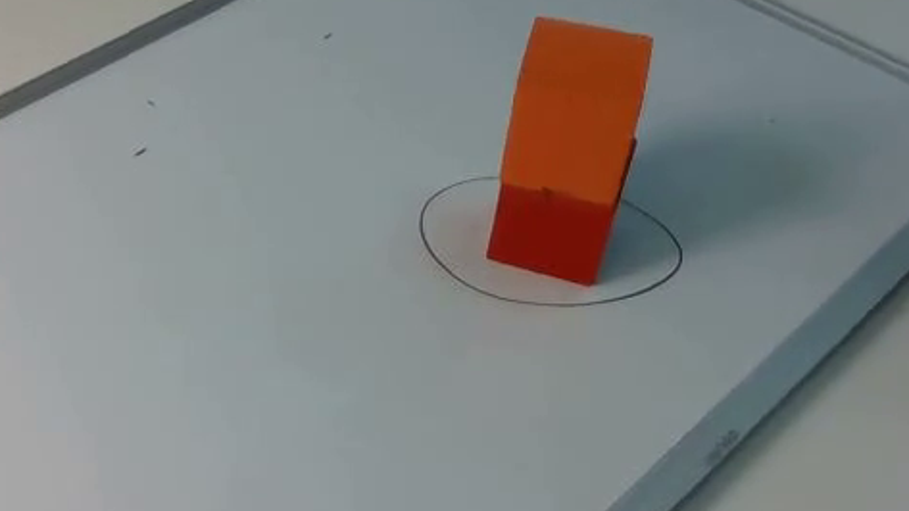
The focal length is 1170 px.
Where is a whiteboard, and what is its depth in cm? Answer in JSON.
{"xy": [127, 377], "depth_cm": 49.5}
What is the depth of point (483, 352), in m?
0.507
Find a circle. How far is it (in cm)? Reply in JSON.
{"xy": [644, 254], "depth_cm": 55.0}
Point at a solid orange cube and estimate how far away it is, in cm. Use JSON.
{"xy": [581, 85], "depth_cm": 46.6}
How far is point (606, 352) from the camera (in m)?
0.509
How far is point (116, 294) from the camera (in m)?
0.528
